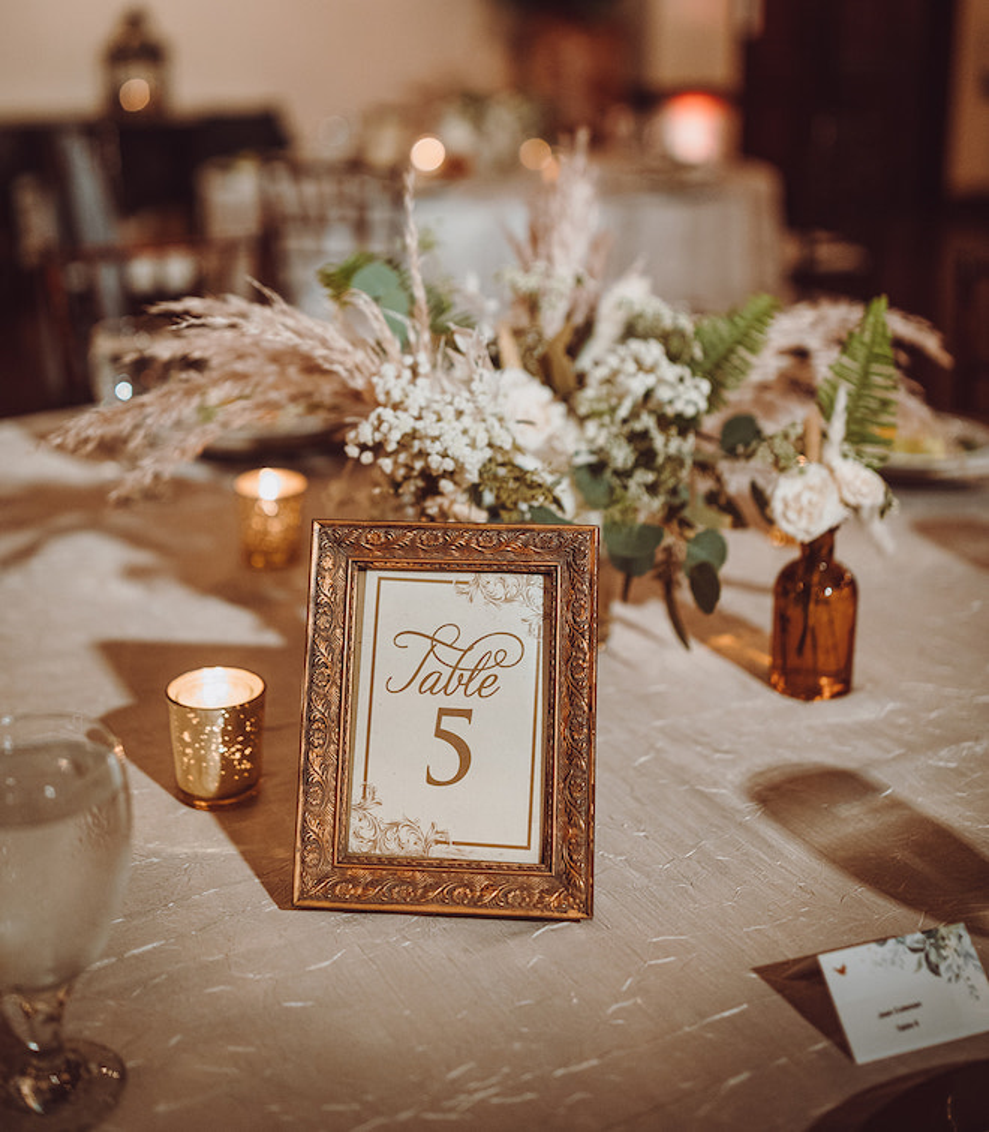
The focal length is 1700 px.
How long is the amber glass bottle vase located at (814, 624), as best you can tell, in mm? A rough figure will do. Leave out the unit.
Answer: 99
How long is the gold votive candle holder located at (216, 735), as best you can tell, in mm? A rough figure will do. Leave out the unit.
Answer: 76
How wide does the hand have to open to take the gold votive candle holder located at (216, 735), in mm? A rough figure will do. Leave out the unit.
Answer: 48
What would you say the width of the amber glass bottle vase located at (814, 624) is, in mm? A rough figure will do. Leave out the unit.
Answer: 49
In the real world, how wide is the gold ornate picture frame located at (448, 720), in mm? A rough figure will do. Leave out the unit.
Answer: 146
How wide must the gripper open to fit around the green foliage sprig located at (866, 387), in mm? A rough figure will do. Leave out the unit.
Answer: 47
